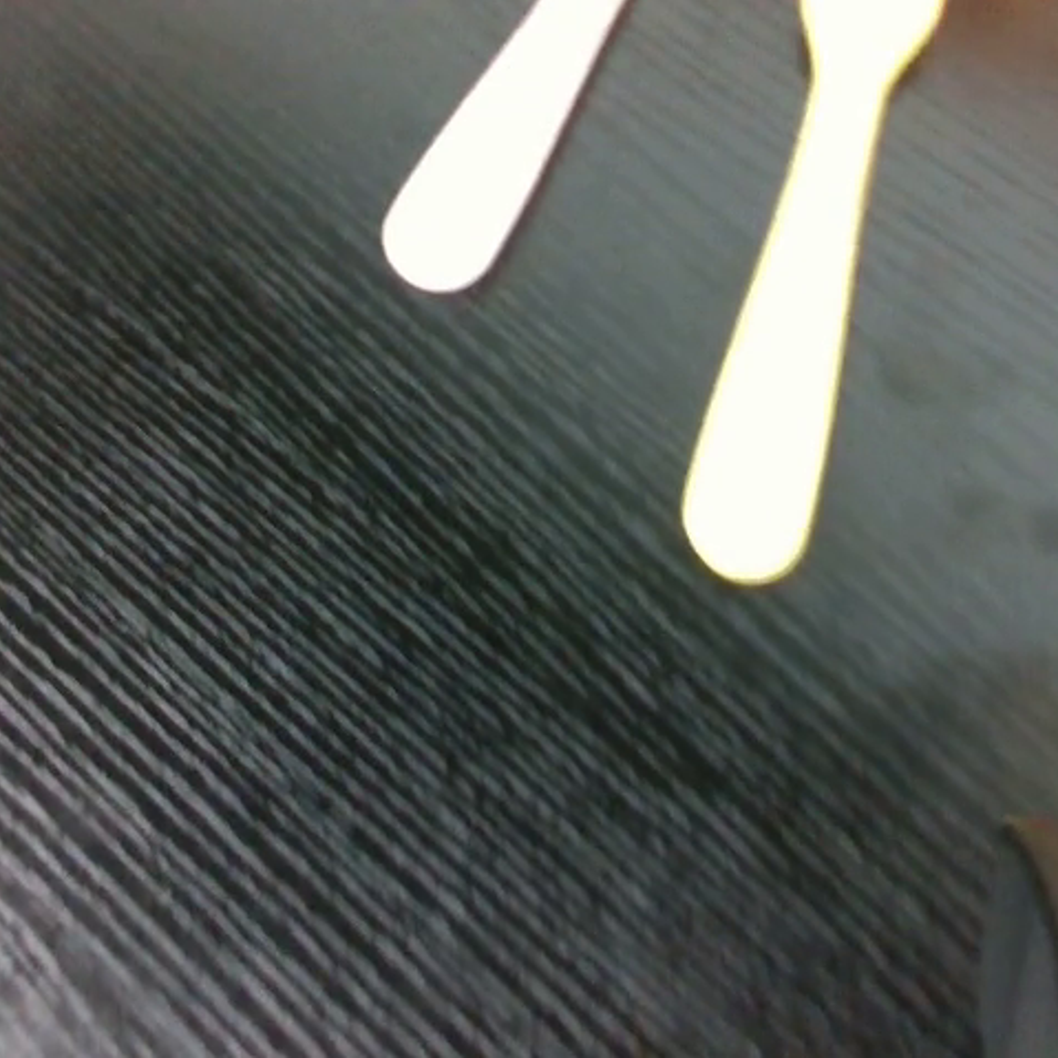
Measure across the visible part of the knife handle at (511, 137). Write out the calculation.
Real span ≈ 2.3 cm
Edge pixels: (458, 106), (549, 160)
Span in pixels = √((549 - 458)² + (160 - 106)²) = 106 px
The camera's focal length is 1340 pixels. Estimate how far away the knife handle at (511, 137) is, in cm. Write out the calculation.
Depth = focal length · real span / span in pixels = 1340 · 2.3 / 106 = 29.1 cm
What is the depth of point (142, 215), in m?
0.28
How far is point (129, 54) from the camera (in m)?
0.29
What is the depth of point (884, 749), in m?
0.25
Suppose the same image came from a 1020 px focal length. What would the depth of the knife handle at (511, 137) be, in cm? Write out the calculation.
Depth = focal length · real span / span in pixels = 1020 · 2.3 / 106 = 22.1 cm
